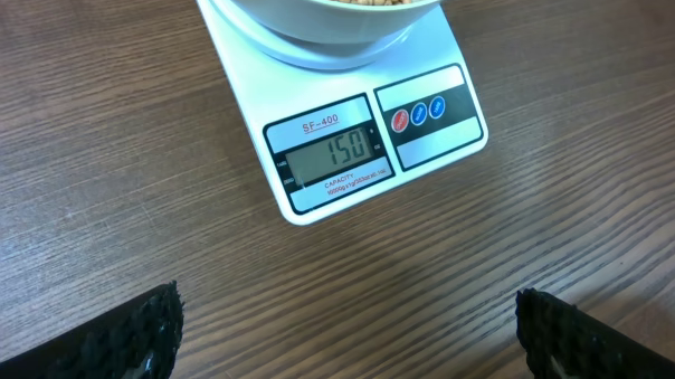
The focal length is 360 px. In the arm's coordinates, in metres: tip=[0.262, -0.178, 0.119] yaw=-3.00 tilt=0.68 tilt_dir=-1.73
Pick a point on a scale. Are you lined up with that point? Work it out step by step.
Scale: pixel (363, 116)
Where the gripper would land, going straight down: (306, 272)
Error right in the picture: about 0.030 m
Error up in the picture: about 0.094 m
Picture right, in the arm's axes = (cos(yaw), sin(yaw)) = (cos(-3.00), sin(-3.00)) = (-0.990, -0.141)
Picture up, in the arm's axes = (-sin(yaw), cos(yaw)) = (0.141, -0.990)
Move = error right * picture right + error up * picture up = 0.030 * (-0.990, -0.141) + 0.094 * (0.141, -0.990) = (-0.016, -0.097) m
New position = tip + move = (0.262, -0.178) + (-0.016, -0.097) = (0.246, -0.275) m
Distance to move = sqrt((-0.016)^2 + (-0.097)^2) = 0.098 m
Lined up (within 0.02 m)? 0.098 >= 0.02, so no
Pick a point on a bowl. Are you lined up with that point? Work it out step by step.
Bowl: pixel (319, 20)
Where the gripper would land, going straight down: (306, 272)
Error right in the picture: about -0.008 m, ignoring height (the point only appears right of the landing spot because of the viewpoint)
Error up in the picture: about 0.109 m
Picture right, in the arm's axes = (cos(yaw), sin(yaw)) = (cos(-3.00), sin(-3.00)) = (-0.990, -0.141)
Picture up, in the arm's axes = (-sin(yaw), cos(yaw)) = (0.141, -0.990)
Move = error right * picture right + error up * picture up = -0.008 * (-0.990, -0.141) + 0.109 * (0.141, -0.990) = (0.023, -0.107) m
New position = tip + move = (0.262, -0.178) + (0.023, -0.107) = (0.285, -0.285) m
Distance to move = sqrt(0.023^2 + (-0.107)^2) = 0.109 m
Lined up (within 0.02 m)? 0.109 >= 0.02, so no
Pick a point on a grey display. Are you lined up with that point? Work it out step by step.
Grey display: pixel (339, 151)
Where the gripper would land, going straight down: (306, 272)
Error right in the picture: about 0.015 m
Error up in the picture: about 0.072 m
Picture right, in the arm's axes = (cos(yaw), sin(yaw)) = (cos(-3.00), sin(-3.00)) = (-0.990, -0.141)
Picture up, in the arm's axes = (-sin(yaw), cos(yaw)) = (0.141, -0.990)
Move = error right * picture right + error up * picture up = 0.015 * (-0.990, -0.141) + 0.072 * (0.141, -0.990) = (-0.005, -0.073) m
New position = tip + move = (0.262, -0.178) + (-0.005, -0.073) = (0.257, -0.251) m
Distance to move = sqrt((-0.005)^2 + (-0.073)^2) = 0.073 m
Lined up (within 0.02 m)? 0.073 >= 0.02, so no
